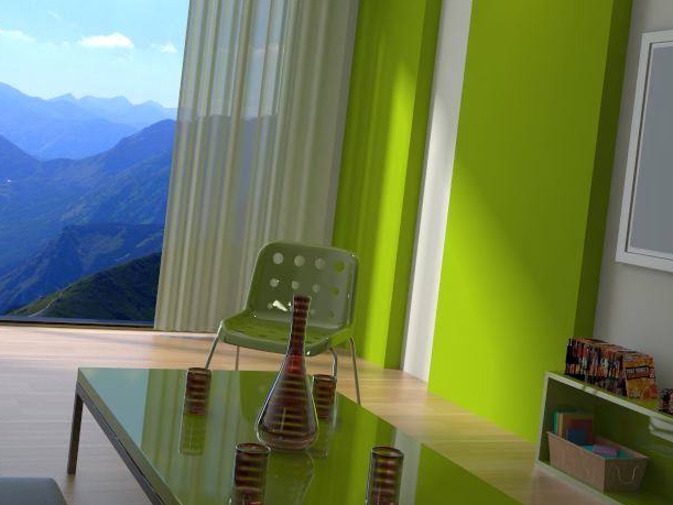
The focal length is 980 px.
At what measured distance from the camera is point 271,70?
19.3 ft

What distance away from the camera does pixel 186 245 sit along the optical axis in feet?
19.1

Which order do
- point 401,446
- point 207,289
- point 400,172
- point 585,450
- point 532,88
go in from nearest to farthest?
point 401,446 < point 585,450 < point 532,88 < point 400,172 < point 207,289

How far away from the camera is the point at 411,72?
18.1 feet

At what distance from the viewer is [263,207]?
6.00 meters

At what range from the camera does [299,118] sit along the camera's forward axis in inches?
236

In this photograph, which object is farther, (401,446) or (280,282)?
(280,282)

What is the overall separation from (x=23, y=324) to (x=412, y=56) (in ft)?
8.83

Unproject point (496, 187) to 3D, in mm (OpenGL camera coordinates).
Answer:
(765, 312, -4674)

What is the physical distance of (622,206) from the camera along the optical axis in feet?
13.0

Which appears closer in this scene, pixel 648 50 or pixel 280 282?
pixel 648 50

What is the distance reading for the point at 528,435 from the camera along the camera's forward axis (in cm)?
434

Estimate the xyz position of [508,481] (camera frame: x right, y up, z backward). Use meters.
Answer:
(0.64, -0.85, -3.70)

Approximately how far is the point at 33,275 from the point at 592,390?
29.9 feet

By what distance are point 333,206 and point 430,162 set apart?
1.03 metres

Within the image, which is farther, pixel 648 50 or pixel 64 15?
pixel 64 15

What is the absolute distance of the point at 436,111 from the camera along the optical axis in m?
5.43

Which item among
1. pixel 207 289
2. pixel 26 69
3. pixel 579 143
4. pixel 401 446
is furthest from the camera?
pixel 26 69

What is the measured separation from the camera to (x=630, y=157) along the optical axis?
3.94 meters

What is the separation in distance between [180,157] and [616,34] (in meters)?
2.73

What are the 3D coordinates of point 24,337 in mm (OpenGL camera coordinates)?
(-1683, -456, -5294)

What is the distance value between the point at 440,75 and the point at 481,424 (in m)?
1.99

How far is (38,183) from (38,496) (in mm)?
10758
